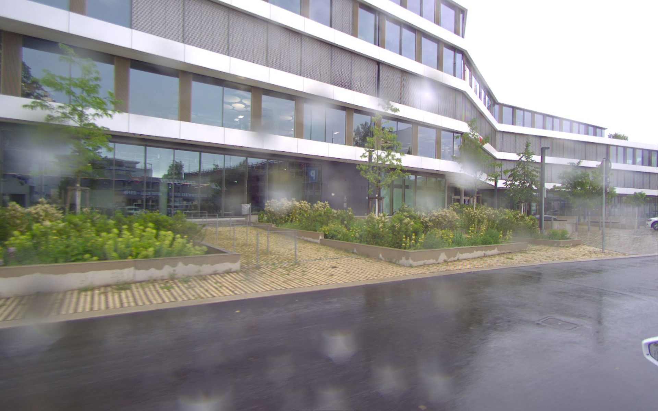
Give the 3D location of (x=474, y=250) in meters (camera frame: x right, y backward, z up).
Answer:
(4.29, -10.13, -1.22)

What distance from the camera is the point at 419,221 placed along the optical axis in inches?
499

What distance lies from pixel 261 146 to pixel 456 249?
17430 mm

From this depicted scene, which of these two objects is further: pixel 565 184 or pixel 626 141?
pixel 626 141

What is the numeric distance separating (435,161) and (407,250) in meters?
27.0

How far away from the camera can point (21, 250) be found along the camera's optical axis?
290 inches

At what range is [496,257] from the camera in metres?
9.53

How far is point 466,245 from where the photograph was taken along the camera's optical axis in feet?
32.7

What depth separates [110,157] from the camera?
19.8 meters

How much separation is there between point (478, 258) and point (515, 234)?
6189 millimetres

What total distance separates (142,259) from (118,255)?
2.23 feet

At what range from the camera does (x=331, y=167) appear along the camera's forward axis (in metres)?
28.8

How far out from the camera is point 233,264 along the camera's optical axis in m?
7.28

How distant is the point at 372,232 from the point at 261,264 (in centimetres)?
372

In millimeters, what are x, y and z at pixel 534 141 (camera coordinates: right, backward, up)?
(33498, -55739, 10461)

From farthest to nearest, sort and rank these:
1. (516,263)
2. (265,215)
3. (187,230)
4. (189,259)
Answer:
(265,215), (516,263), (187,230), (189,259)

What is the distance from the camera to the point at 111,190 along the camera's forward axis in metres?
20.0

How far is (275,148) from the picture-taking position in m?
24.6

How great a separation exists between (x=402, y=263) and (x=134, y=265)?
5.85 m

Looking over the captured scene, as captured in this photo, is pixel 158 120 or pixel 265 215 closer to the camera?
pixel 265 215

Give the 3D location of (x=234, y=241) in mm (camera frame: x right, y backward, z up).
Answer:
(-3167, -11056, -1067)

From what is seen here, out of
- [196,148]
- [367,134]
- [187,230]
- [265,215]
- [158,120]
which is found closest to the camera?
[187,230]
